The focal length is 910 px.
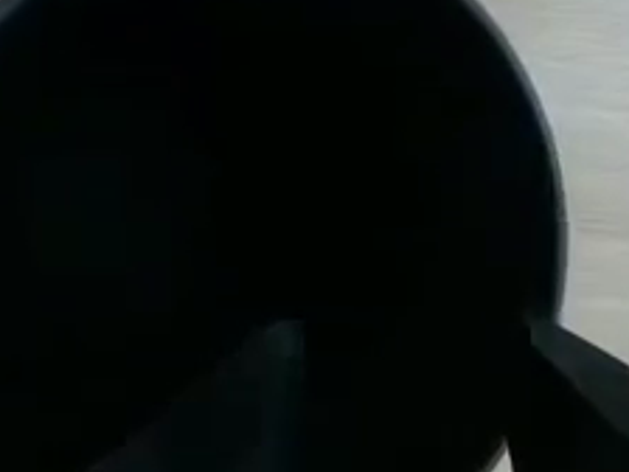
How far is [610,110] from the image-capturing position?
0.268 m

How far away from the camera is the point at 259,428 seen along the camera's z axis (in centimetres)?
7.6

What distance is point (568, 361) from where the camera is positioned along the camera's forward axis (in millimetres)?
91

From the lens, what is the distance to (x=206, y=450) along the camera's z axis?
0.234 ft
